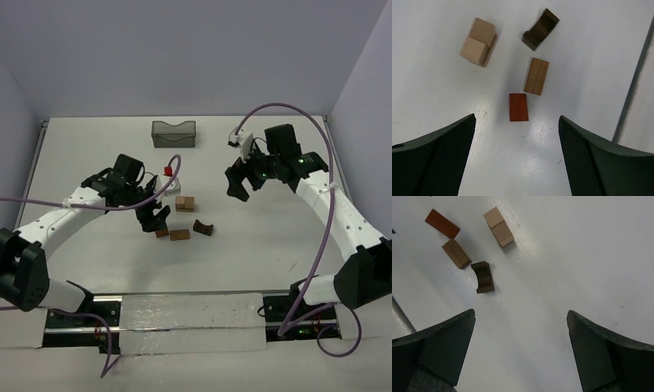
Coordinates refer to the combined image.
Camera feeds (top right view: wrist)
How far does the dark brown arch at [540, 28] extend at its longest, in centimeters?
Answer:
~6.3cm.
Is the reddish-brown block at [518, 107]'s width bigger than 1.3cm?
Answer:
Yes.
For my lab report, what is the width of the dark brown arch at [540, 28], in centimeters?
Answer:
~2.8cm.
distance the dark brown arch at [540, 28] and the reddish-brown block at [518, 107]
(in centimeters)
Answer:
~13.7cm.
